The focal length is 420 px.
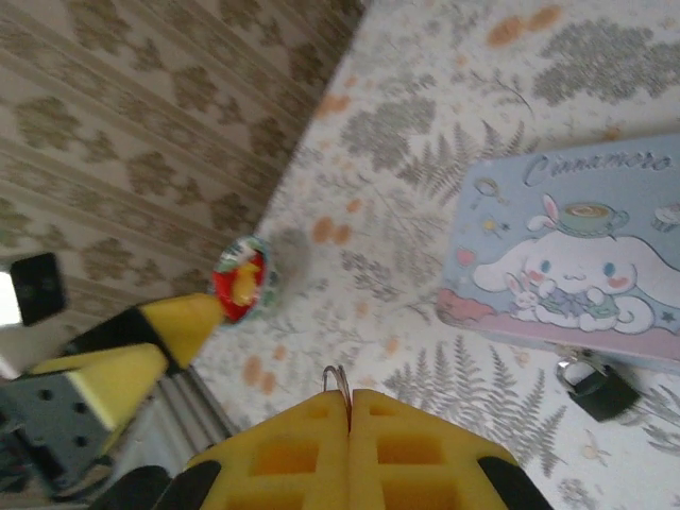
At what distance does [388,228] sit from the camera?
46.2 centimetres

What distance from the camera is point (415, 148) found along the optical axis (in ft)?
1.57

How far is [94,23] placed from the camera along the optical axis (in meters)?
0.52

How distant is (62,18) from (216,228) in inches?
13.27

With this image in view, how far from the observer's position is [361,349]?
1.406 feet

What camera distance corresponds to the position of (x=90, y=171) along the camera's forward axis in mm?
560

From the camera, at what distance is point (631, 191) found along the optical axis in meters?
0.24

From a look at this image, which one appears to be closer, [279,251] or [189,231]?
[279,251]

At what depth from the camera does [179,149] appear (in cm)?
62.0

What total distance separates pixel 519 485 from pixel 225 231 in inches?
27.05

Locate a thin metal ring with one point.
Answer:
[337, 376]

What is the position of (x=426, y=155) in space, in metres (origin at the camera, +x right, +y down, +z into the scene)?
(0.093, -0.110, 0.461)

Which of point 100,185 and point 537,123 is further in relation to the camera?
point 100,185

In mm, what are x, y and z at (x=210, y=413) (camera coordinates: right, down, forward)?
(-181, 218, 566)

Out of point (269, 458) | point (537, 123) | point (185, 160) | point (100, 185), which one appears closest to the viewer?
point (269, 458)

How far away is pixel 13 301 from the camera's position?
0.24 metres

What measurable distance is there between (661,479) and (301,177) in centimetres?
51.3

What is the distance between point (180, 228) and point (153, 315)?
0.38m
